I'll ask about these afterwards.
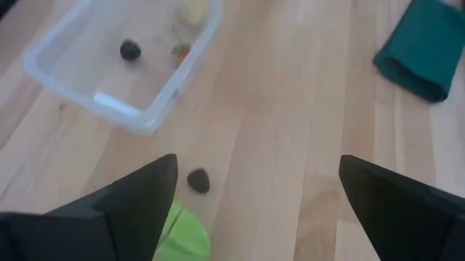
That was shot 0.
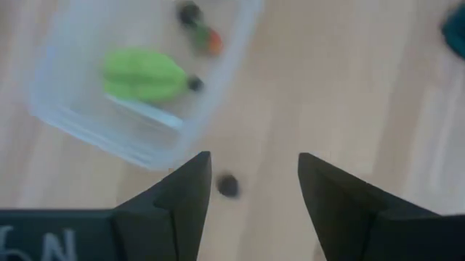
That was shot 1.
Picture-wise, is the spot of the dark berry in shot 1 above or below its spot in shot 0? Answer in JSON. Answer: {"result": "below"}
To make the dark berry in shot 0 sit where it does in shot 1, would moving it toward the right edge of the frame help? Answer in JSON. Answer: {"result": "yes"}
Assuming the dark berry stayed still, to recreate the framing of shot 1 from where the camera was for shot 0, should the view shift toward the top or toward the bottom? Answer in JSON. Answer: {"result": "toward the top"}
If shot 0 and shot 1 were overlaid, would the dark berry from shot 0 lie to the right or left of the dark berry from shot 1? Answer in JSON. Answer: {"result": "left"}
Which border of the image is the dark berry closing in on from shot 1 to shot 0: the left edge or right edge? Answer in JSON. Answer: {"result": "left edge"}
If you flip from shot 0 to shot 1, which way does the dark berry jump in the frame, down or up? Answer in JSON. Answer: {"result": "down"}
